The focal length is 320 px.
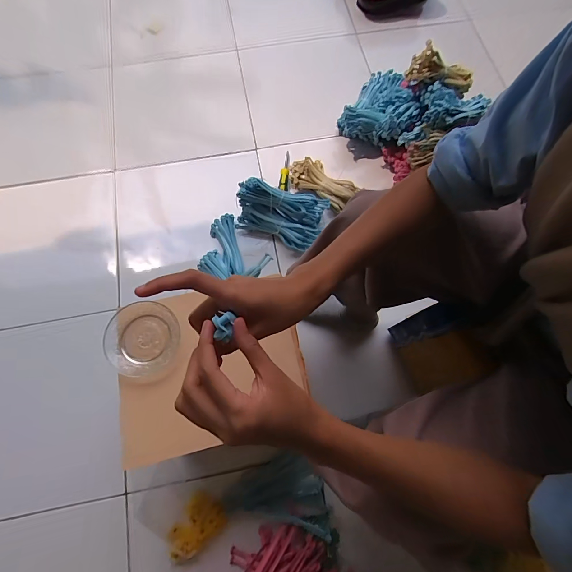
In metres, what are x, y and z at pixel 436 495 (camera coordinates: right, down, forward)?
(0.124, 0.173, 0.266)

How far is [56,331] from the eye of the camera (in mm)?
771

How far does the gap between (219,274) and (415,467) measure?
602 mm

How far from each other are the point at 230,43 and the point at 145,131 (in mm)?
730

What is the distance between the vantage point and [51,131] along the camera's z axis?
3.012 feet

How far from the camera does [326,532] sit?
1.950ft

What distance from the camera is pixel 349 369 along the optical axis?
0.732 metres

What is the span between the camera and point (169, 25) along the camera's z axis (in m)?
1.241

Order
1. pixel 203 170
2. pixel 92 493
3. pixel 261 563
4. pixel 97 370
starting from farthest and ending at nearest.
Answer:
pixel 203 170
pixel 97 370
pixel 92 493
pixel 261 563

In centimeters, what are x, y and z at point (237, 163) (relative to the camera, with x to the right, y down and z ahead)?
(-13.9, -35.3, 92.8)

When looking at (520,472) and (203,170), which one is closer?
(520,472)

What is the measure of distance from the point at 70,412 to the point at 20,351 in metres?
0.190

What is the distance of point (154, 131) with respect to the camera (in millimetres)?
1808

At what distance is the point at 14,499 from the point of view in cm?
66.2

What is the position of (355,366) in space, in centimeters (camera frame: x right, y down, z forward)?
(15.8, 18.2, 73.6)

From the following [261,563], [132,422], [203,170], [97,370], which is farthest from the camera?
[203,170]

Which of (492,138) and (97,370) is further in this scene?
(97,370)

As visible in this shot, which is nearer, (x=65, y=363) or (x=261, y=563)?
(x=261, y=563)

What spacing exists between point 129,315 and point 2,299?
1.613ft

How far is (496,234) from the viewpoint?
409 mm

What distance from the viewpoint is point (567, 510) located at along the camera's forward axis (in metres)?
0.232

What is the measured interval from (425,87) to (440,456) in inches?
31.24

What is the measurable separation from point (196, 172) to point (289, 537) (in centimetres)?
90.2
